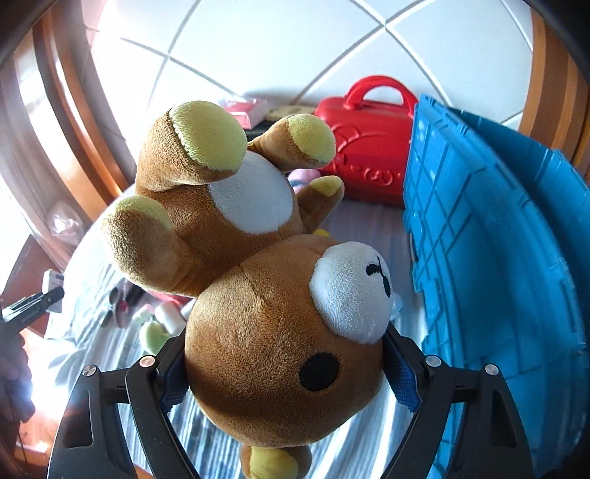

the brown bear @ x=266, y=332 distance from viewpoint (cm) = 7.3
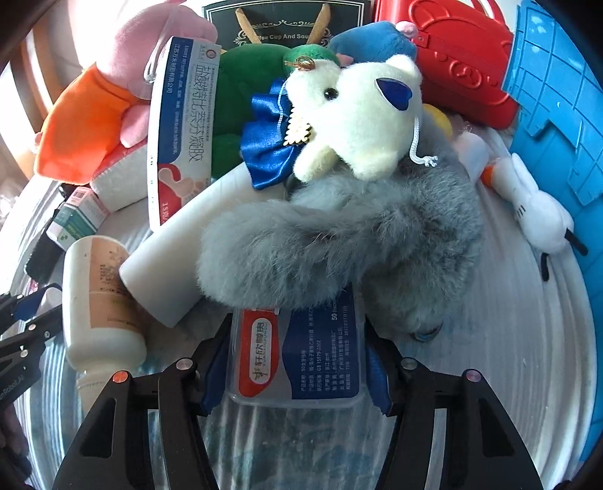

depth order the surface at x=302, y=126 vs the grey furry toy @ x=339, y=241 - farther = surface at x=302, y=126
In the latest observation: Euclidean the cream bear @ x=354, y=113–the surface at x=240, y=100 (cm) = 10.1
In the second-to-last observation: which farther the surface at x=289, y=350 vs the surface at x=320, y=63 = surface at x=320, y=63
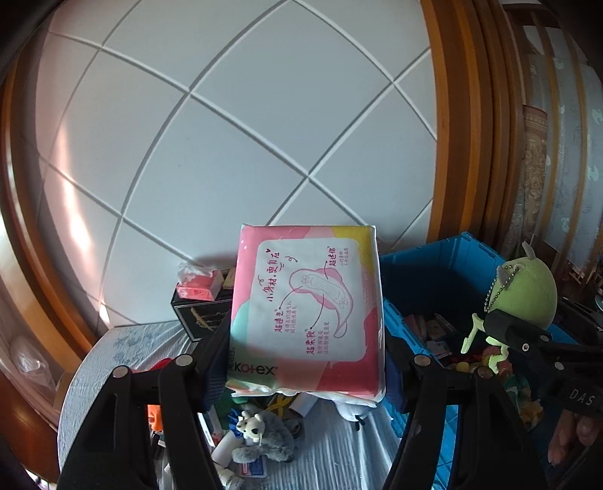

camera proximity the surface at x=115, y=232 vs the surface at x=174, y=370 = surface at x=174, y=370
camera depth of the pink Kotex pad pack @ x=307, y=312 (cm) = 9.2
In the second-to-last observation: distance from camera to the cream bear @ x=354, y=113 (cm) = 6.8
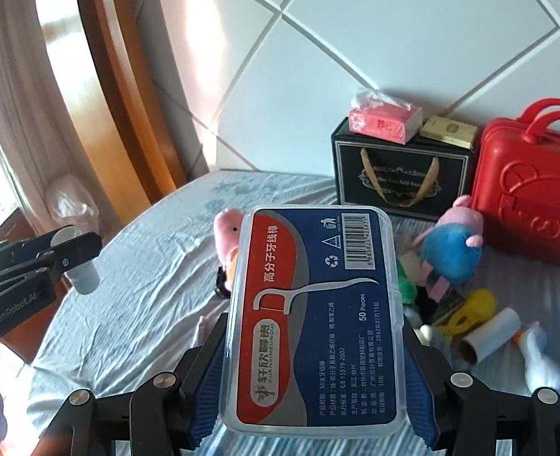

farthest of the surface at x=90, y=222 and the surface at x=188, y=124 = surface at x=90, y=222
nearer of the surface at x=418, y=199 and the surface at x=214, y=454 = surface at x=214, y=454
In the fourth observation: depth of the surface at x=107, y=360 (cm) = 49.5
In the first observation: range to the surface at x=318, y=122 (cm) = 9.7
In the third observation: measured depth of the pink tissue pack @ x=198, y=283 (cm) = 58.8
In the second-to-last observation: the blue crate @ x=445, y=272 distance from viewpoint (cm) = 60.3
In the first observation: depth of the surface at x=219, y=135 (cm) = 6.7
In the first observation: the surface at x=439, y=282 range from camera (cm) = 23.0
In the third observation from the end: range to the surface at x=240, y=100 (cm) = 12.9
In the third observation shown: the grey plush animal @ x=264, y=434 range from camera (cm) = 36.6
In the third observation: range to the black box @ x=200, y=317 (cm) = 63.3
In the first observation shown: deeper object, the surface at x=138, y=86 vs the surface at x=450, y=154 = surface at x=138, y=86
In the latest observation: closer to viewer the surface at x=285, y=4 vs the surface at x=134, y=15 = surface at x=285, y=4
